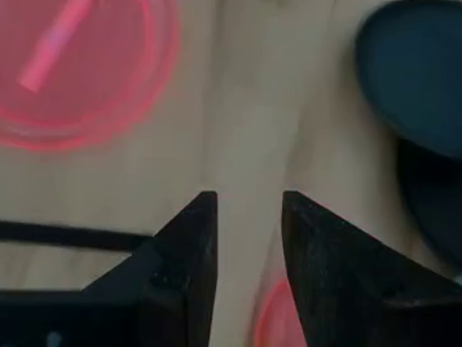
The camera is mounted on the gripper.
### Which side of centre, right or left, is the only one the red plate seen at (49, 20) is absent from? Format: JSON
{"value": "right"}

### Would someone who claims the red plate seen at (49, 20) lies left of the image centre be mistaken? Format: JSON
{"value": "no"}

